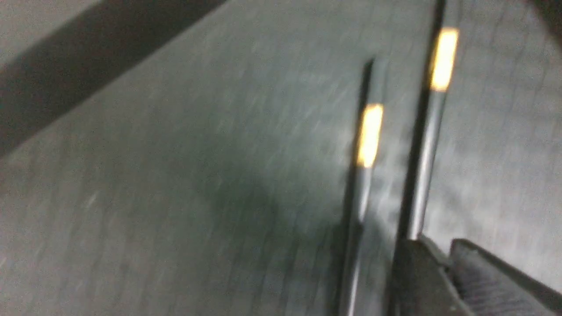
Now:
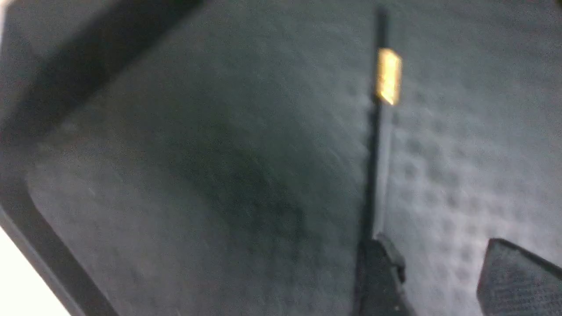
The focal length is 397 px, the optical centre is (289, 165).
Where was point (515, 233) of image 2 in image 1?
out of view
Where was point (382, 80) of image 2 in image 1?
[365, 136]
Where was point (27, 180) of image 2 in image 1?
out of view
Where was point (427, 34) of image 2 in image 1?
[415, 88]
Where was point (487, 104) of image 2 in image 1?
[483, 167]
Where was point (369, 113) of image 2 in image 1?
[351, 173]
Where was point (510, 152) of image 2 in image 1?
[510, 221]
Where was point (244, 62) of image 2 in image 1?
[211, 112]
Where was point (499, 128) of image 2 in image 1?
[497, 194]
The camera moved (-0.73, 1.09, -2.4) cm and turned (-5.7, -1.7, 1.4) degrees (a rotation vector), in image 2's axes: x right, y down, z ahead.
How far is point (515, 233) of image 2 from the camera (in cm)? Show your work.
Match in image 1: out of view, so can't triangulate
Depth by eye ~ 19.1 cm
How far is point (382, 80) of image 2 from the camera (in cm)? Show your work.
Match in image 1: (365, 136)
Lens distortion: small
Without the rotation = (365, 136) rotated by (5.7, 1.7, -1.4) degrees = (377, 94)
Disparity in y = 94 - 80 = 14 px
Pixels from centre = 94 - 165 = -71 px
Depth = (focal length * move down - pixels from centre * move ahead) / disparity = (397 * 1.09 - (-71) * (-2.4)) / 14 = (432.73 - 170.4) / 14 = 262.33 / 14 = 18.7 cm
